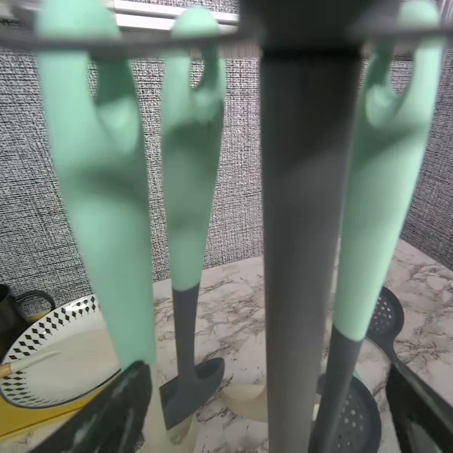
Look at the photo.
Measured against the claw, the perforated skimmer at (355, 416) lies right.
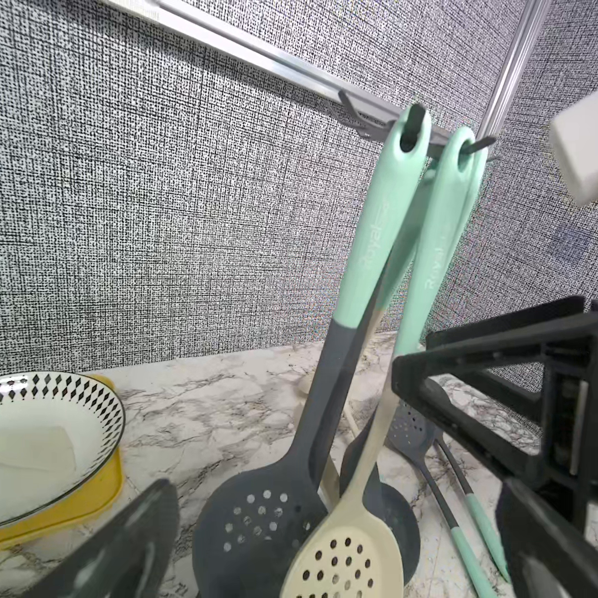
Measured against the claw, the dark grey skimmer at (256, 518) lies left.
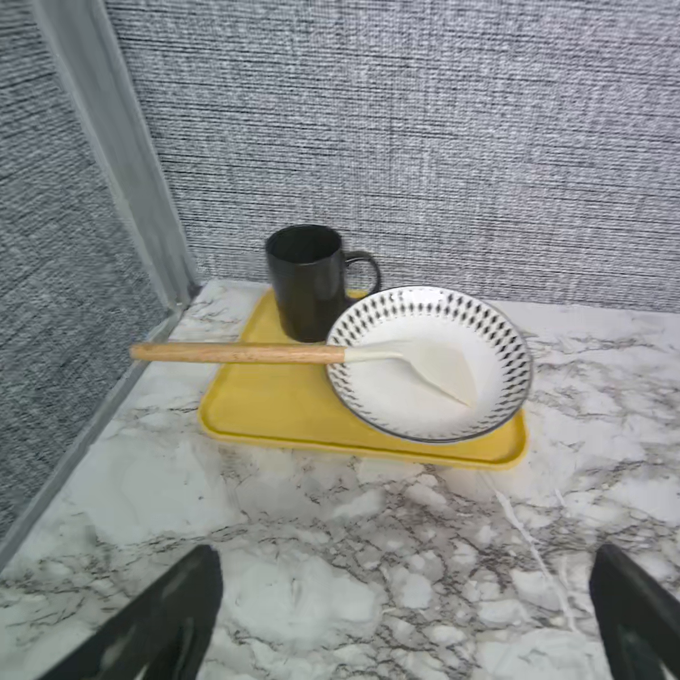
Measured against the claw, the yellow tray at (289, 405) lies left.
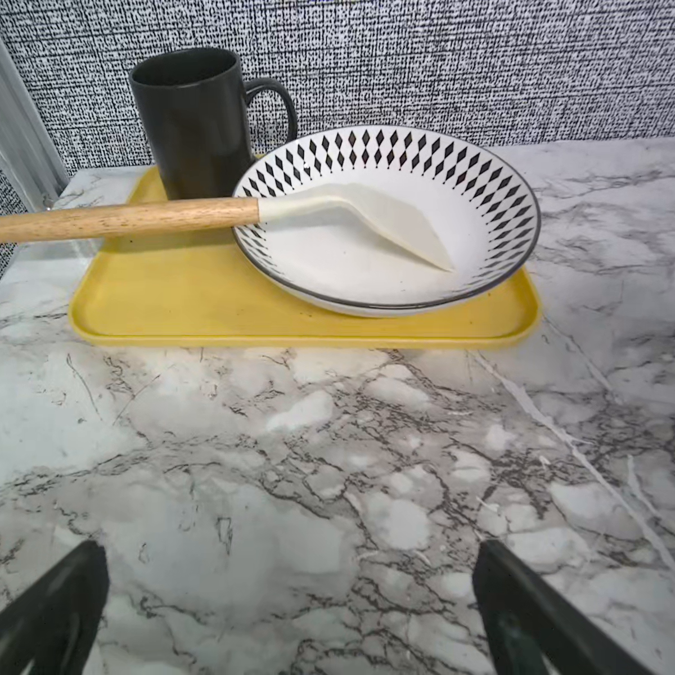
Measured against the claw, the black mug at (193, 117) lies left.
